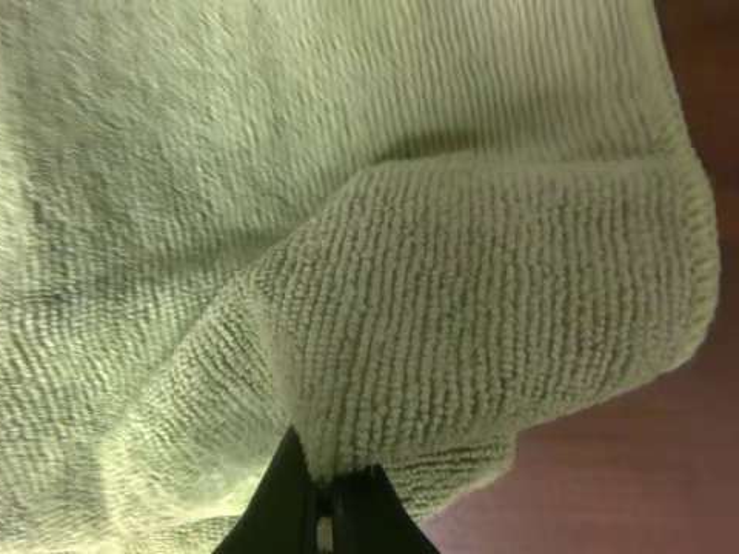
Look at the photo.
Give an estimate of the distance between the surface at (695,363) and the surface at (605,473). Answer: Roughly 3.2 centimetres.
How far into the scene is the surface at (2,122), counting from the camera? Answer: That's 11.6 centimetres.
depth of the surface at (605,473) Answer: Roughly 12.2 centimetres from the viewpoint.
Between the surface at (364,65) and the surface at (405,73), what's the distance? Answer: Roughly 1.0 centimetres.
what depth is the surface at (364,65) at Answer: Roughly 11.4 centimetres.
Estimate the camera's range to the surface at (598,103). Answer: The depth is 11.1 centimetres.
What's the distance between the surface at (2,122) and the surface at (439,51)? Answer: That's roughly 10.9 centimetres.
